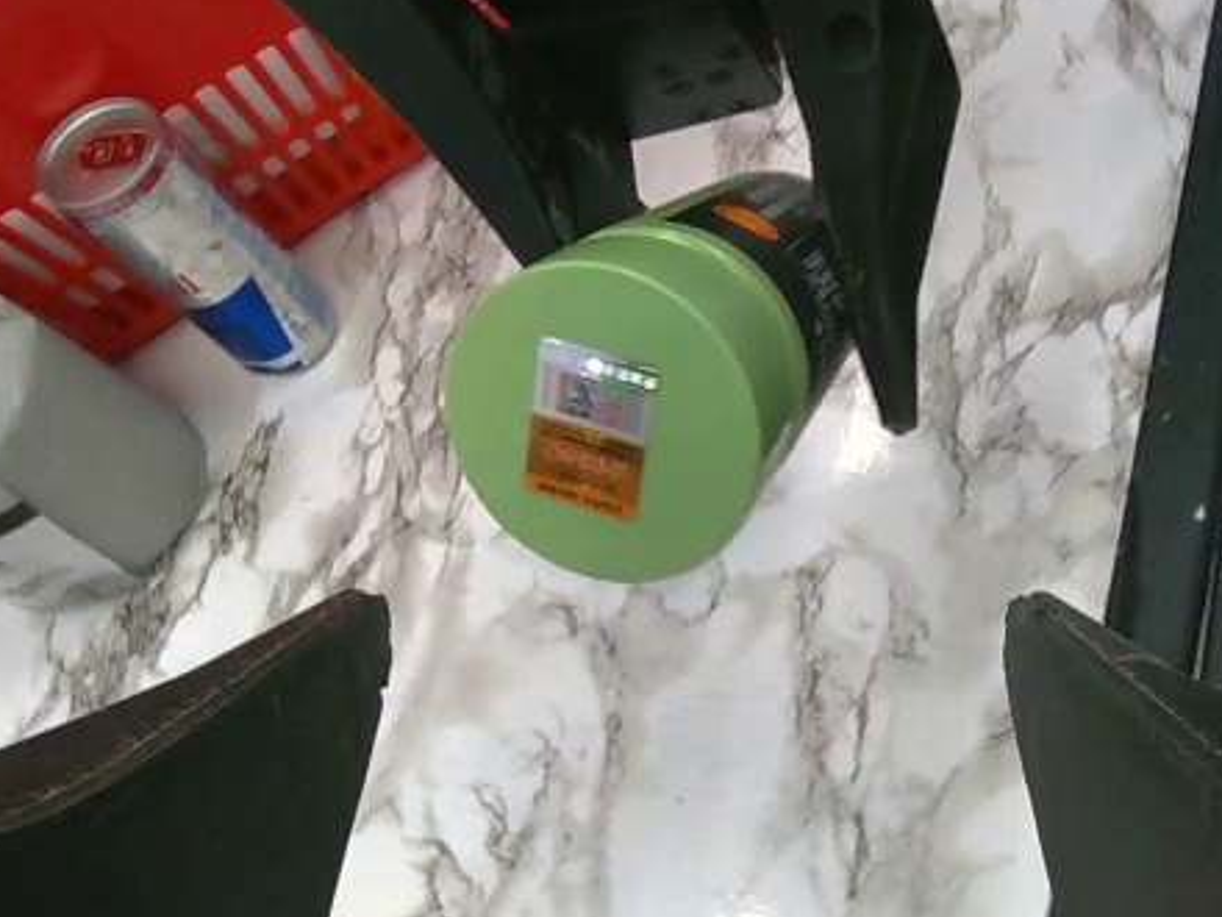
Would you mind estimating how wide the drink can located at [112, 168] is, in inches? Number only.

1.8

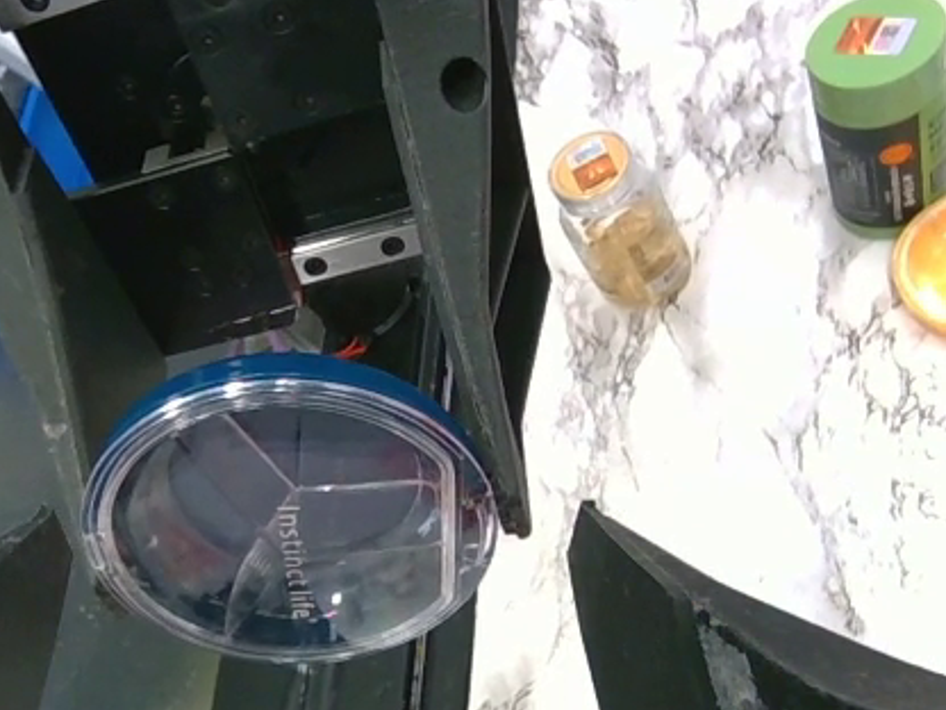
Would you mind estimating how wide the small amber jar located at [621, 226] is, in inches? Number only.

1.9

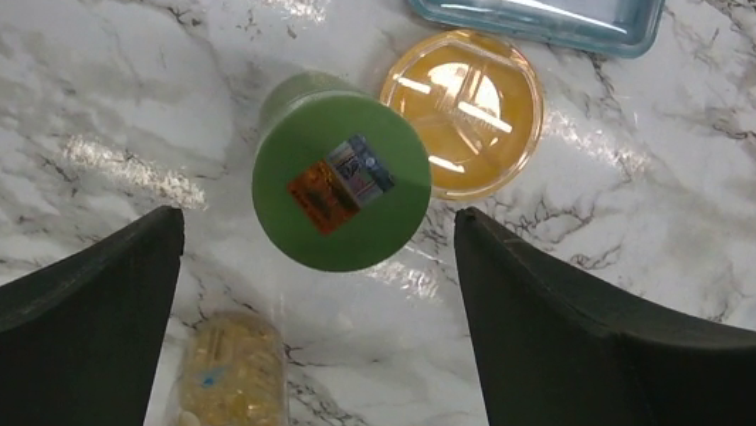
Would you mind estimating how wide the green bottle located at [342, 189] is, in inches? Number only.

1.9

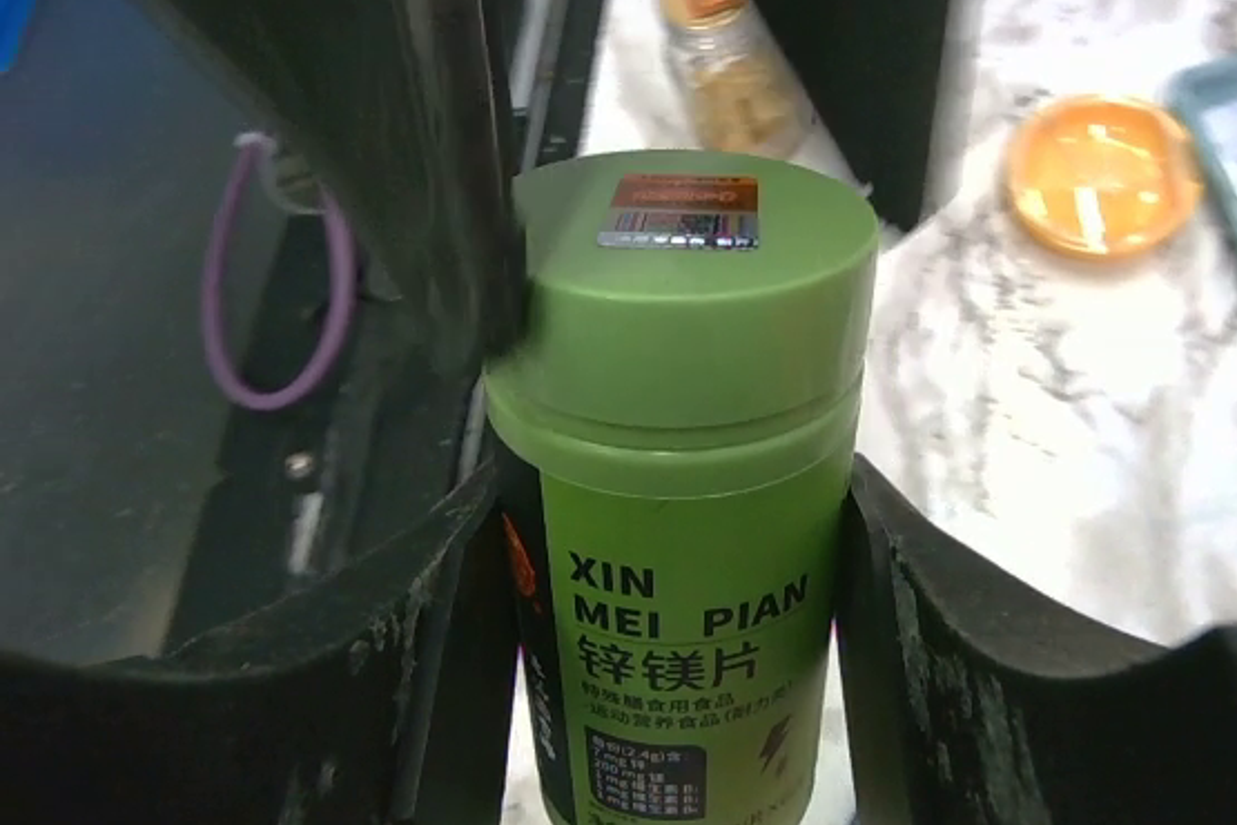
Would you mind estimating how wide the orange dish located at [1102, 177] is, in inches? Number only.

2.9

